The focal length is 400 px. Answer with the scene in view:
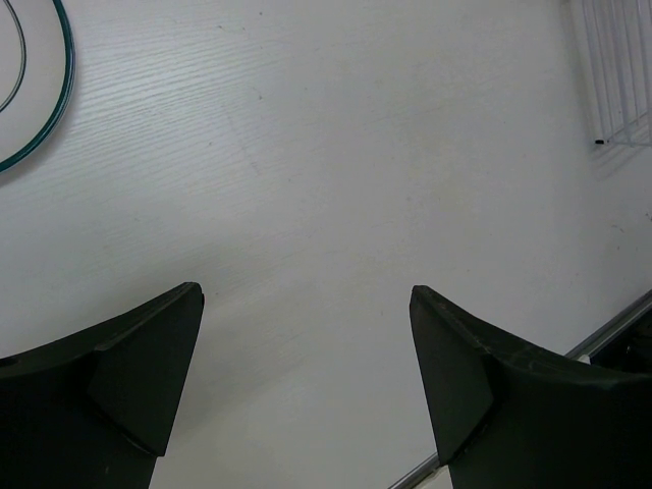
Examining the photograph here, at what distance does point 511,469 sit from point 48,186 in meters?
0.316

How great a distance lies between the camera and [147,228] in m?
0.309

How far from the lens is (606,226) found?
1.882ft

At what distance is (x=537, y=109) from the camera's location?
481 millimetres

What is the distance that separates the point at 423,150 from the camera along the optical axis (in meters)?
0.414

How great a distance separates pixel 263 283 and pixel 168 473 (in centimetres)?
18.1

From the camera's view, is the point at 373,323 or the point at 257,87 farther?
the point at 373,323

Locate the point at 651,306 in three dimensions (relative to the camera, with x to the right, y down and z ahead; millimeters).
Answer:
(548, 95, 650)

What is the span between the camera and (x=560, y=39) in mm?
484

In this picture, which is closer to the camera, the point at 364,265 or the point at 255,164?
the point at 255,164

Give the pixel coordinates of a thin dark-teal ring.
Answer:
[26,102]

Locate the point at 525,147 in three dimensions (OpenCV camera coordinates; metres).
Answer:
(0.250, -0.122, 0.480)

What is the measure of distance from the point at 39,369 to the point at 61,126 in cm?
26.7

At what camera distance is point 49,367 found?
72mm

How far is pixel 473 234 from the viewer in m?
0.459

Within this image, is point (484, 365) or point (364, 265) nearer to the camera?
point (484, 365)

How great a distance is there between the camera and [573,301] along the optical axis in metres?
0.560

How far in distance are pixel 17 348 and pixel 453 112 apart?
44.3 cm
